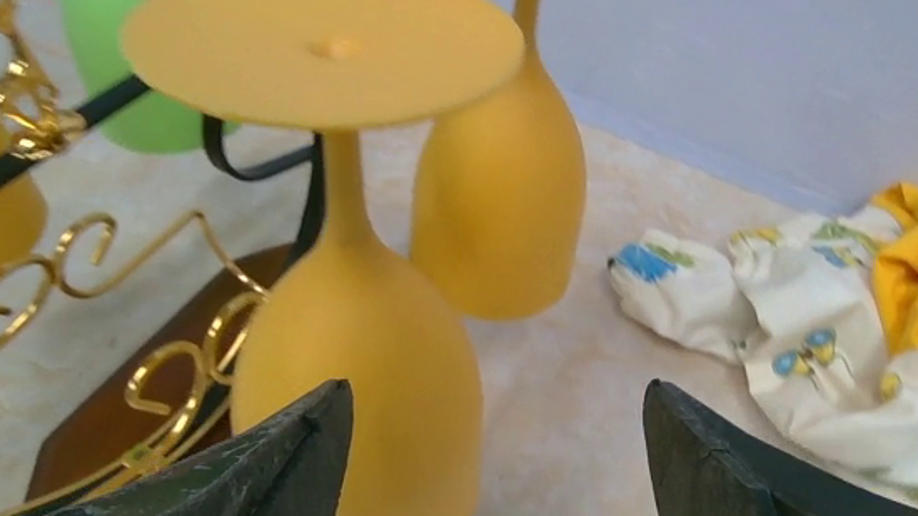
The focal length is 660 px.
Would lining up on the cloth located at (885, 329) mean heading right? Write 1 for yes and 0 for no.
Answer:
1
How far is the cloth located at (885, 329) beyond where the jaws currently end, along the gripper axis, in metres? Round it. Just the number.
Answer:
0.14
